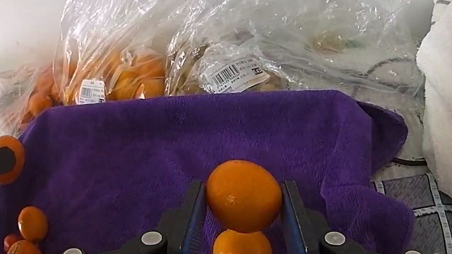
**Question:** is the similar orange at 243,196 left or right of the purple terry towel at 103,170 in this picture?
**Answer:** right

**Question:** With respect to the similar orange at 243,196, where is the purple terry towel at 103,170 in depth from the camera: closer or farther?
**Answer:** farther

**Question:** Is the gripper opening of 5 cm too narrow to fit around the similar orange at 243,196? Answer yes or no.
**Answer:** no

